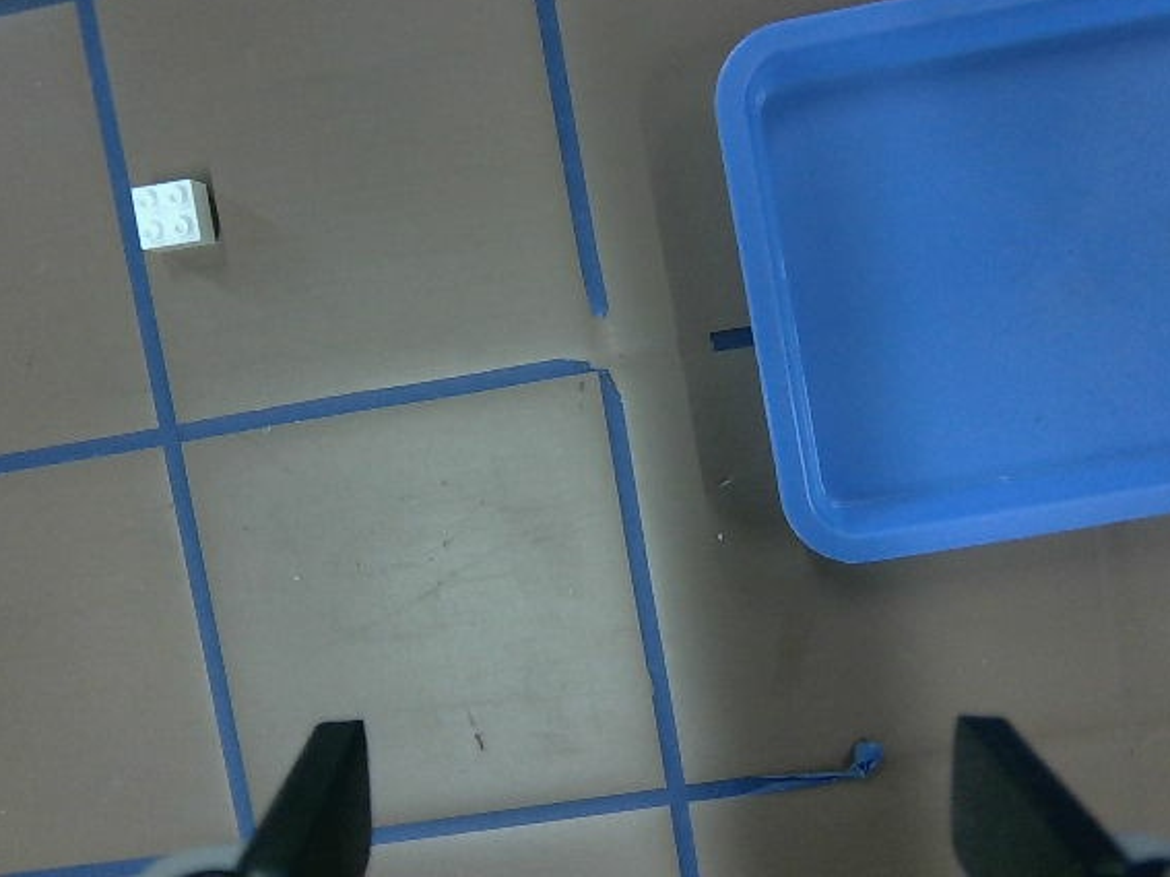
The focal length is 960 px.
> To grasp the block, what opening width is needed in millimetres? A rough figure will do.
37
